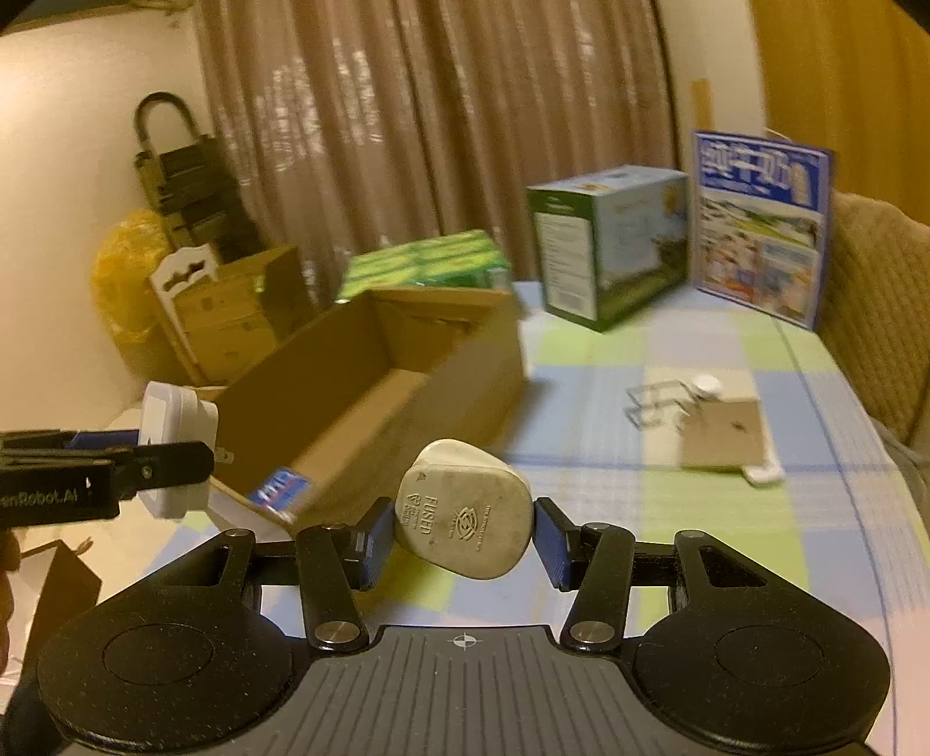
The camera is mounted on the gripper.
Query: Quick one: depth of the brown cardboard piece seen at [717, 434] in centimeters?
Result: 37.7 cm
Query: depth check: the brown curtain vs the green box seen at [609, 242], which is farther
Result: the brown curtain
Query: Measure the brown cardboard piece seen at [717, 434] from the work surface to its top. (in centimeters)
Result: 2.9 cm
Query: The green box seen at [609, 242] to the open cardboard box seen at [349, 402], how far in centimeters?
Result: 40.7 cm
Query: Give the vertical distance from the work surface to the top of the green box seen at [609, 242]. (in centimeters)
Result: 20.4 cm
